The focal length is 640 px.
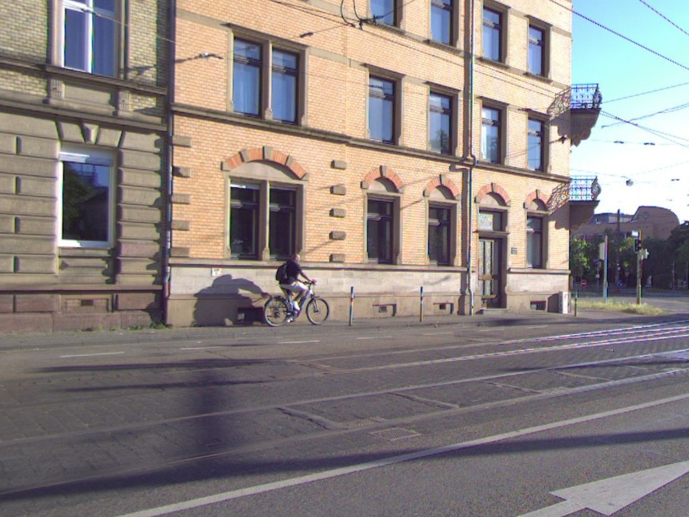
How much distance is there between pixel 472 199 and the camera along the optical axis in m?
21.3

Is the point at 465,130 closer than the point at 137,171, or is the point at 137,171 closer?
the point at 137,171

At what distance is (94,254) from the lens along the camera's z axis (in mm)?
15230

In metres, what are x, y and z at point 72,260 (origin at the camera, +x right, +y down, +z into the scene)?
(-5.71, 0.06, 14.96)

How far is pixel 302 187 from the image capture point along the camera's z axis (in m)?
17.7

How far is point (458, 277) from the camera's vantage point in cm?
2093

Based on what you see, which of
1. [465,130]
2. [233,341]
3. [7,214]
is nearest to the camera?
[233,341]

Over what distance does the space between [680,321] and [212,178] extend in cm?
1370

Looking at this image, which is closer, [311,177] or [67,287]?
[67,287]

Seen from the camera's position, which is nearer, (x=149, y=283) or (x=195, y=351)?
(x=195, y=351)

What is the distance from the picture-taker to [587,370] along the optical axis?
354 inches

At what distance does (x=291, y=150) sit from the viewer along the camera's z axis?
1754cm

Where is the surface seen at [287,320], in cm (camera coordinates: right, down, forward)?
(-139, 152, 1673)

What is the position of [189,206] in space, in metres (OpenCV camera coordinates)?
(-3.59, -1.17, 16.10)

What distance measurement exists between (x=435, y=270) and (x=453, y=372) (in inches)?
452

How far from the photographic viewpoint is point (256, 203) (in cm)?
1717

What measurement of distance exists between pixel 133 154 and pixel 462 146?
1031 cm

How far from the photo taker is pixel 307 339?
13.4 m

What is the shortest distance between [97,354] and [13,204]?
15.7 feet

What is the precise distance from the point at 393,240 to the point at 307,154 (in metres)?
3.75

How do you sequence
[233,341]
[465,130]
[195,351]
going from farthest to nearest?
[465,130], [233,341], [195,351]

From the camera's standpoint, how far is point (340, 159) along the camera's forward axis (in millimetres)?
18311

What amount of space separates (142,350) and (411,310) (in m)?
9.76
